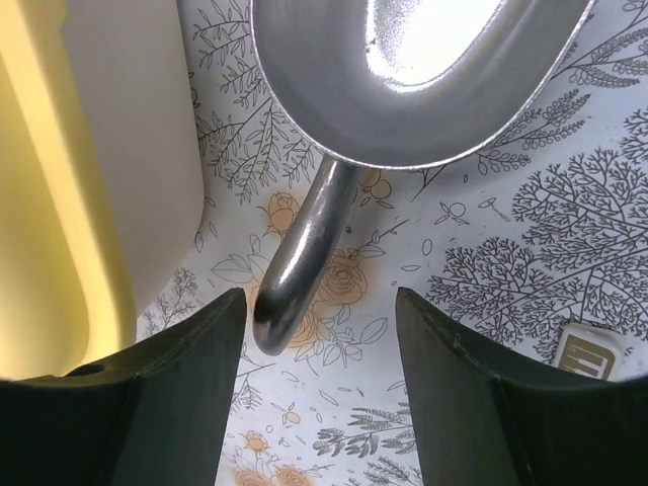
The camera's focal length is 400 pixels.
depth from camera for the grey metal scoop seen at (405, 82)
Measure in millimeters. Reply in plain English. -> The z-distance from the camera to the grey metal scoop seen at (405, 82) is 134 mm.
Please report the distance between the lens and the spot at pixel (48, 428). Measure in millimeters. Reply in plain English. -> Relative to the camera, the spot at pixel (48, 428) sits at a depth of 48 mm.
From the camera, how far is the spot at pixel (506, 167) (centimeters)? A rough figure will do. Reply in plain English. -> The depth of the spot at pixel (506, 167) is 14 cm.
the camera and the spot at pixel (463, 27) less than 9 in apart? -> Yes
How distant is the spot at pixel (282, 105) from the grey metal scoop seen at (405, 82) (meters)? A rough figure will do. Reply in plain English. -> The grey metal scoop seen at (405, 82) and the spot at pixel (282, 105) sit about 0.05 m from each other.
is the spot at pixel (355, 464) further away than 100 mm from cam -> Yes
